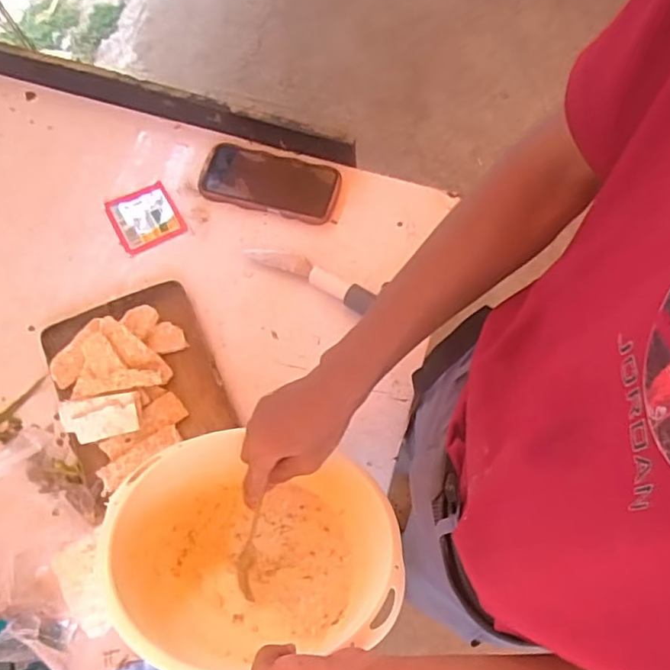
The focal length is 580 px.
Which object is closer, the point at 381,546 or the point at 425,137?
the point at 381,546

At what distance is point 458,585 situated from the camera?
0.400 metres

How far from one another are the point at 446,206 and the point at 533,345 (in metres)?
0.433

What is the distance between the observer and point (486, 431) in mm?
384

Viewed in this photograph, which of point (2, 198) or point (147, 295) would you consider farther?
point (2, 198)

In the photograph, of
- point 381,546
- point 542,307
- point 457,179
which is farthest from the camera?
point 457,179

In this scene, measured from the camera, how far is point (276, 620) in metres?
0.531

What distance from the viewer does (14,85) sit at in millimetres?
875

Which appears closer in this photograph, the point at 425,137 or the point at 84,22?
the point at 425,137

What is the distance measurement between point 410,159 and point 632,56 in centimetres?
155.9

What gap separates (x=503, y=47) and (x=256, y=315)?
67.18 inches

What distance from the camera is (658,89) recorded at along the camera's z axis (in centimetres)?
28.4

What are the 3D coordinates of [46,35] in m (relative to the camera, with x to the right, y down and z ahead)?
(-0.901, -0.931, 2.116)

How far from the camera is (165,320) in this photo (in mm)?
694

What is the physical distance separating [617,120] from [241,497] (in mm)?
463

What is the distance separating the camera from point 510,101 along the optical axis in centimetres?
190.6

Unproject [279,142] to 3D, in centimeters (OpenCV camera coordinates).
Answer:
(-6.6, -24.3, 80.7)

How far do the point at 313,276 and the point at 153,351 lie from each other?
0.656 feet

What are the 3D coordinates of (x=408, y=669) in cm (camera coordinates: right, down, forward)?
(4.9, 22.6, 36.5)

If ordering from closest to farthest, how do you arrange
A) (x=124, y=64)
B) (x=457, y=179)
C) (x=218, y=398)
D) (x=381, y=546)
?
(x=381, y=546) → (x=218, y=398) → (x=457, y=179) → (x=124, y=64)

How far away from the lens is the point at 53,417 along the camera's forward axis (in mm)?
675

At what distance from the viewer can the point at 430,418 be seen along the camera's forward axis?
0.529 m

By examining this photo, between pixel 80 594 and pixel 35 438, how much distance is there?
15.8 cm
